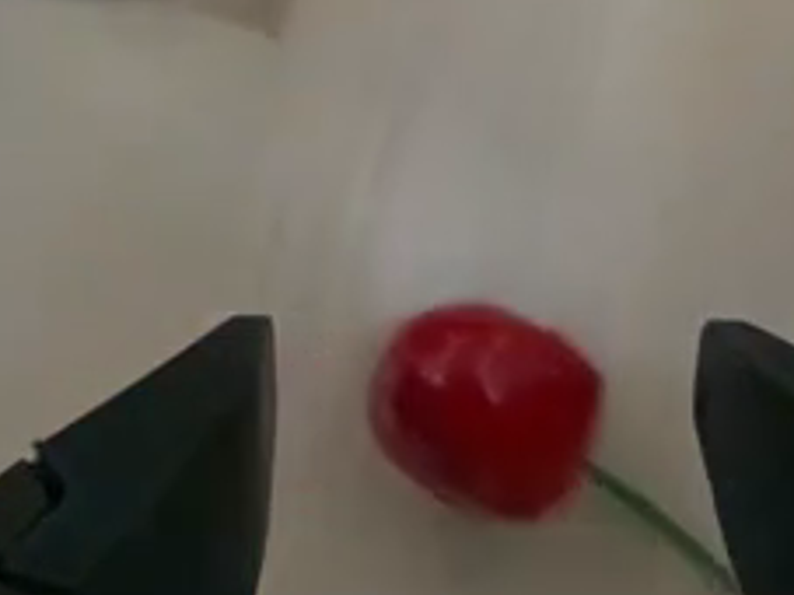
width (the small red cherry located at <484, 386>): 2.3 centimetres
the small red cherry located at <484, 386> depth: 11.2 centimetres
